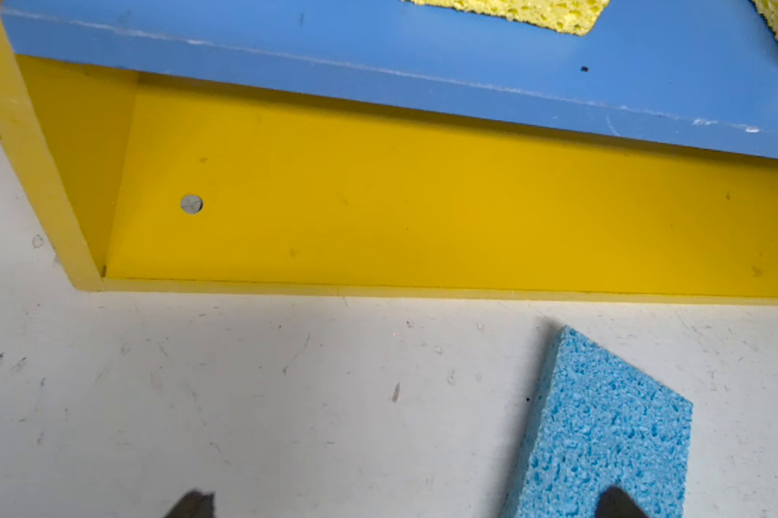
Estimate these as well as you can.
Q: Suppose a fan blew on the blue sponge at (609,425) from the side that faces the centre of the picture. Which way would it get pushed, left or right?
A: right
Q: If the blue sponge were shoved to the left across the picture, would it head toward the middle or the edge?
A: the middle
